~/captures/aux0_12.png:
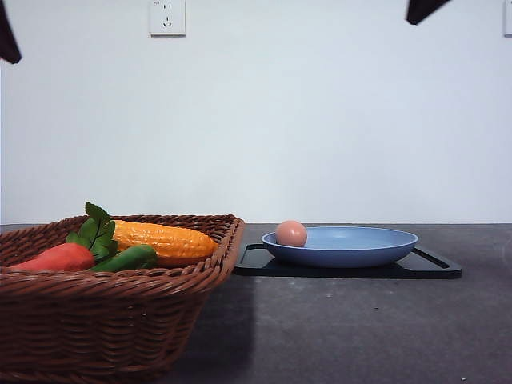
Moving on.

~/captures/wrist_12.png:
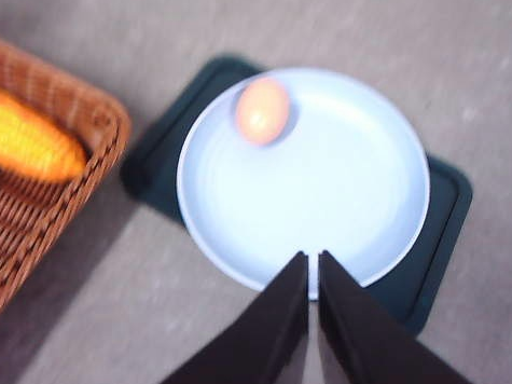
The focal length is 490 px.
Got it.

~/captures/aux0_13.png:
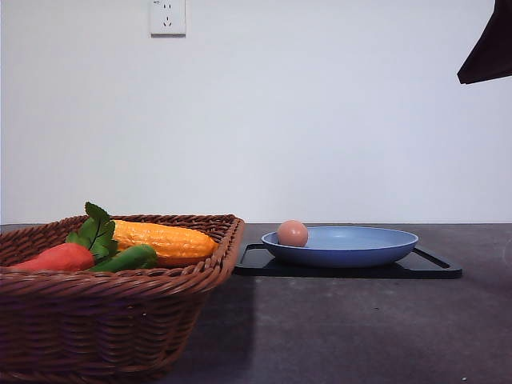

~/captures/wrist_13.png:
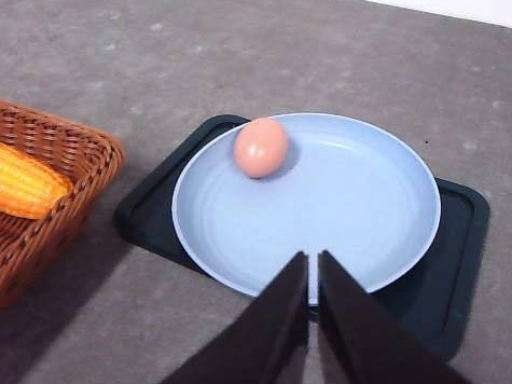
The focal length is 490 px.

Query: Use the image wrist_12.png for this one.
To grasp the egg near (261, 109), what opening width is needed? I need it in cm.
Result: 4.3
